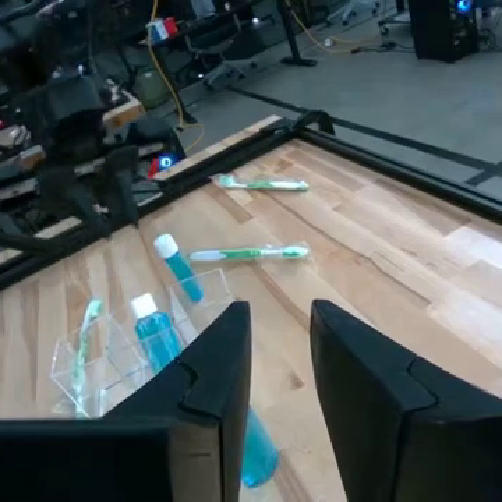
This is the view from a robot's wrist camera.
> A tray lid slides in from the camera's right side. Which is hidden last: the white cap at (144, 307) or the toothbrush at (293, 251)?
The white cap.
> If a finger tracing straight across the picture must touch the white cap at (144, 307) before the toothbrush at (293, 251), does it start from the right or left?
Left.
